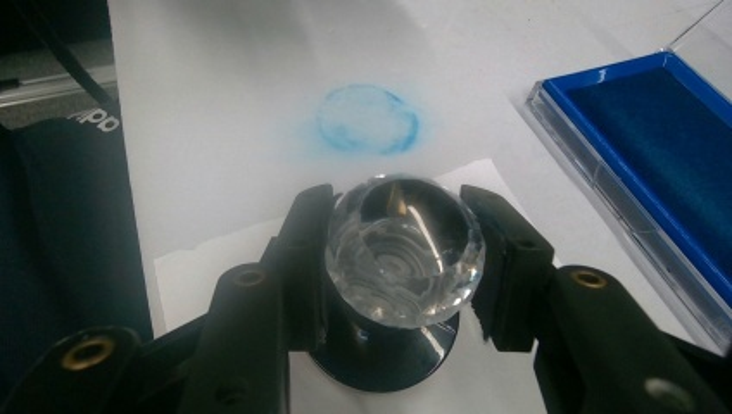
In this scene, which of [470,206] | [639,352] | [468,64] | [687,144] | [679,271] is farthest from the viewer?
[468,64]

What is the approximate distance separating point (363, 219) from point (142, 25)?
195mm

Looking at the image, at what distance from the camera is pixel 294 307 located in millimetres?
78

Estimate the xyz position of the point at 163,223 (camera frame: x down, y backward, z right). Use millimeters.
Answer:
(7, -145, -78)

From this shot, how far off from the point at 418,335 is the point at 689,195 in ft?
0.46

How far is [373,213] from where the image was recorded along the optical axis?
87 millimetres

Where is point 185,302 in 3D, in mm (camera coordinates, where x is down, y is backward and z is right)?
(34, -131, -63)

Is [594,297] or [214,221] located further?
[214,221]

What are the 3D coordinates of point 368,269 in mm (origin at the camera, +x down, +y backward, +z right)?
(14, -81, 1)

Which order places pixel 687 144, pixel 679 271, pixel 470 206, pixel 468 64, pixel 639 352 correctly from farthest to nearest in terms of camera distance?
pixel 468 64, pixel 687 144, pixel 679 271, pixel 470 206, pixel 639 352

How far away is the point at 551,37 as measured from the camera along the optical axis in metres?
0.23

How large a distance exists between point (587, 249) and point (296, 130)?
136 mm

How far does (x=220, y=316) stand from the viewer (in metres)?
0.06

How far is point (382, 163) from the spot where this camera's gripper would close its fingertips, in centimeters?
6.2

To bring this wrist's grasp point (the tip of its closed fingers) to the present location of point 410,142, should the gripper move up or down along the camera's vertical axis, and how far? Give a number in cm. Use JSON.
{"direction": "up", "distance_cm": 3.7}

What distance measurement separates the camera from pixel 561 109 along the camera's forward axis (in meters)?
0.18

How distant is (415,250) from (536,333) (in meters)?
0.03

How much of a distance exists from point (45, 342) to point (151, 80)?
4.79 inches

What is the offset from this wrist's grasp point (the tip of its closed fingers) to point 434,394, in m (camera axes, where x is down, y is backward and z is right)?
(0.054, -0.009, 0.014)

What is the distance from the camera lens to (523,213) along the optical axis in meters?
0.16

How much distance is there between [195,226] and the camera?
14.5 centimetres

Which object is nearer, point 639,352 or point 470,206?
point 639,352

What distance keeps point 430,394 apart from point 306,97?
5.52 inches

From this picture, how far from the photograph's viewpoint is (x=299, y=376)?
0.383ft

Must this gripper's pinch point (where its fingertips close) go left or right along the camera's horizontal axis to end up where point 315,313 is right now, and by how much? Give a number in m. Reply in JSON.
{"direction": "left", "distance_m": 0.019}

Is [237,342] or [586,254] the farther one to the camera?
[586,254]

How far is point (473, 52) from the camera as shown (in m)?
0.21
